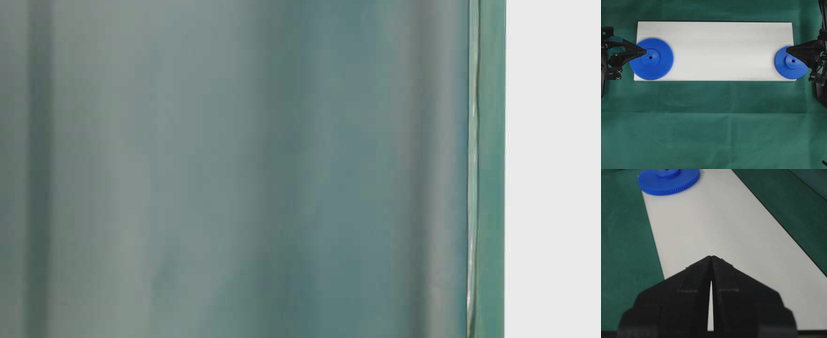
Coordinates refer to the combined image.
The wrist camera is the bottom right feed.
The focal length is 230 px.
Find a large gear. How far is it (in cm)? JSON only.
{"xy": [668, 181], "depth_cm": 50.5}
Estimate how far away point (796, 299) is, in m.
0.30
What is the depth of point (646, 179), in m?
0.53
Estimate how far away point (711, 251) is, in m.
0.38
